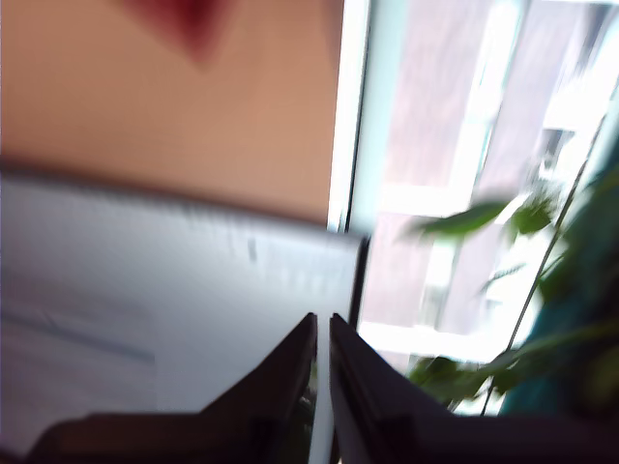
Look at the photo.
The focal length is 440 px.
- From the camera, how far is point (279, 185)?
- 0.26 m
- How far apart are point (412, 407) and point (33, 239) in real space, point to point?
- 0.31 m
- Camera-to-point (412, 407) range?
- 0.08 m
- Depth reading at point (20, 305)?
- 0.34 m
